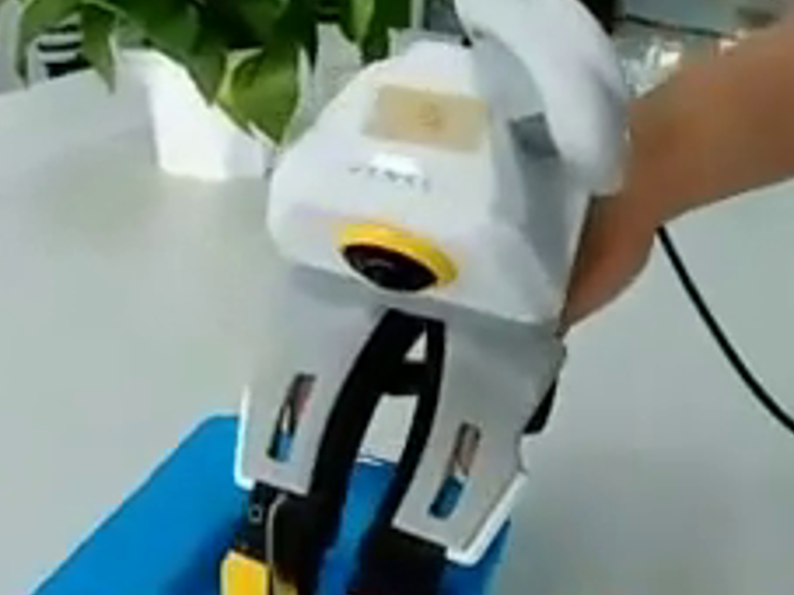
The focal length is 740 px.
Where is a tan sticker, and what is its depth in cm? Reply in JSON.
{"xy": [410, 113], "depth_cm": 15.6}
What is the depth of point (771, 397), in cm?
39.3
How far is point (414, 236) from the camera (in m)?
0.153
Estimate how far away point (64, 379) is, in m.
0.389
